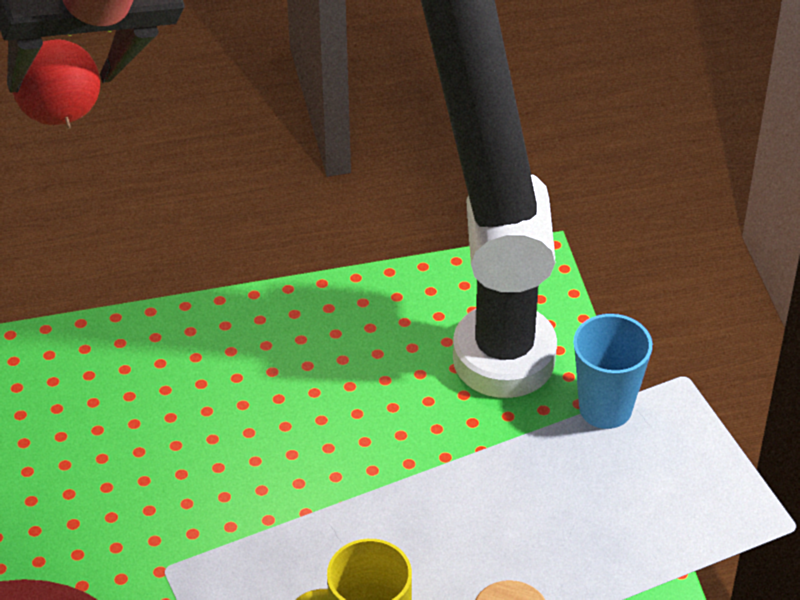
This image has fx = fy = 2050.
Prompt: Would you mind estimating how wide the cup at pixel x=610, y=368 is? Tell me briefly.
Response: I'd estimate 0.06 m.

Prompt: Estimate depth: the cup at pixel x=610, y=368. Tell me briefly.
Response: The camera is 1.99 m from the cup at pixel x=610, y=368.

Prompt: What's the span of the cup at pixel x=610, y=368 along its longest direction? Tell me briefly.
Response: Roughly 0.11 m.

